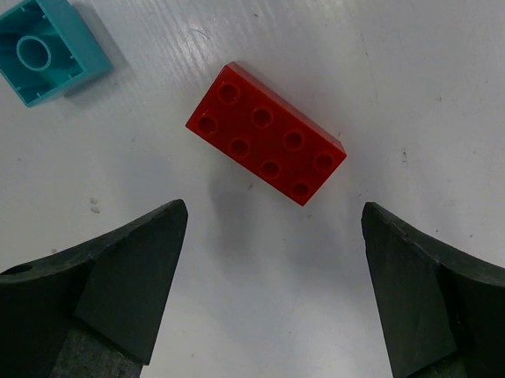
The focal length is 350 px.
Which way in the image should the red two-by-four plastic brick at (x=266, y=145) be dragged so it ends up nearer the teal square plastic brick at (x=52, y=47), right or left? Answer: left
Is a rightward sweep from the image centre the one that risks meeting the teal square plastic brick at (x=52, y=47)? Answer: no
